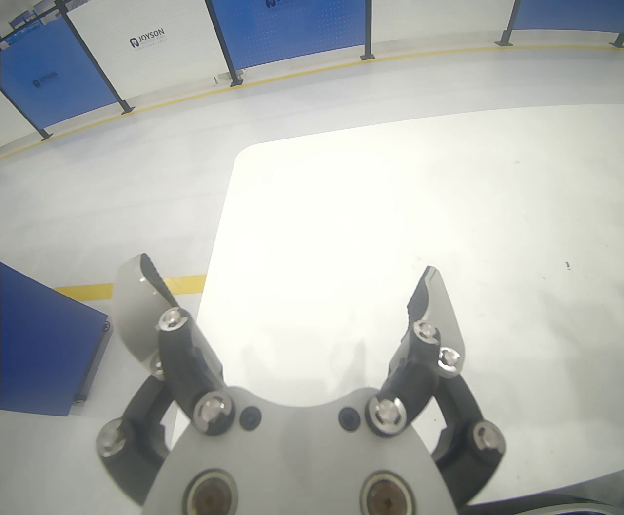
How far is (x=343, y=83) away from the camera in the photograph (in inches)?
87.25

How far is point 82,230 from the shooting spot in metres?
1.643

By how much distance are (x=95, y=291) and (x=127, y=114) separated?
266.2cm

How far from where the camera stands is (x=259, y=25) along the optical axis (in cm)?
226.5

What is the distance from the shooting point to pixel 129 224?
5.203ft

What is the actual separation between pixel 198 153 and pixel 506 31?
339.2cm

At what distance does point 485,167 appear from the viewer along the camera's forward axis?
0.380 metres

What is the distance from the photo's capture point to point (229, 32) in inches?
90.40

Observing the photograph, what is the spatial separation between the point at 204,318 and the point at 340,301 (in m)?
0.180

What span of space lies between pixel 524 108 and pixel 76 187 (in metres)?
3.008

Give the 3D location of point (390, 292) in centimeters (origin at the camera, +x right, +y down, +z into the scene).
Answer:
(10.8, 4.3, 28.5)

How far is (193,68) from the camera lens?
2567 mm

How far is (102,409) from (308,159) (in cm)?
130.5

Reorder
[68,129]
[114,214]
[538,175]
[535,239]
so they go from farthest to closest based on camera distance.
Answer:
1. [68,129]
2. [114,214]
3. [538,175]
4. [535,239]

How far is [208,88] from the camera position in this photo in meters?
2.730

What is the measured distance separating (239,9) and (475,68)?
2346mm

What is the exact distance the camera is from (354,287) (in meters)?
0.297

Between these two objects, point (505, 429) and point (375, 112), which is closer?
point (505, 429)

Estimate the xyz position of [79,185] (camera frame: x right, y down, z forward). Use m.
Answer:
(-2.044, -0.660, 2.014)

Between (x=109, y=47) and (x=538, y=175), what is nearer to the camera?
(x=538, y=175)

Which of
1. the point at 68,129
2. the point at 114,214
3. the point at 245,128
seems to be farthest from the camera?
the point at 68,129

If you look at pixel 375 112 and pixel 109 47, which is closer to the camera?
pixel 375 112

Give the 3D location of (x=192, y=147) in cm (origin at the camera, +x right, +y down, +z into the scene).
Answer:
(-96.3, -96.1, 200.1)
